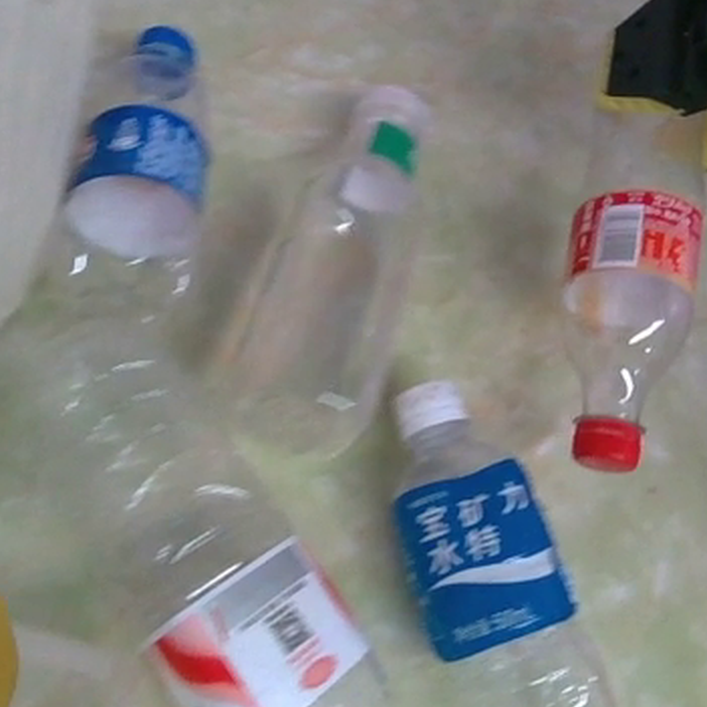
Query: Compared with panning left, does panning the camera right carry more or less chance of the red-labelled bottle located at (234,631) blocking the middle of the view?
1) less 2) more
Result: 1)
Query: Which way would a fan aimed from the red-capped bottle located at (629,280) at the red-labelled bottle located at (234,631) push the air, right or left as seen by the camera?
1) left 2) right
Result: 1)
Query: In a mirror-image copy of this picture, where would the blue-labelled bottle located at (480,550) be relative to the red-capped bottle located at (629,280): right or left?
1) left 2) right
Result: 2)
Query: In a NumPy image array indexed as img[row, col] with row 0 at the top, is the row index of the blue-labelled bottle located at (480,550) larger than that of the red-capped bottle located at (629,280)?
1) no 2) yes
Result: 2)
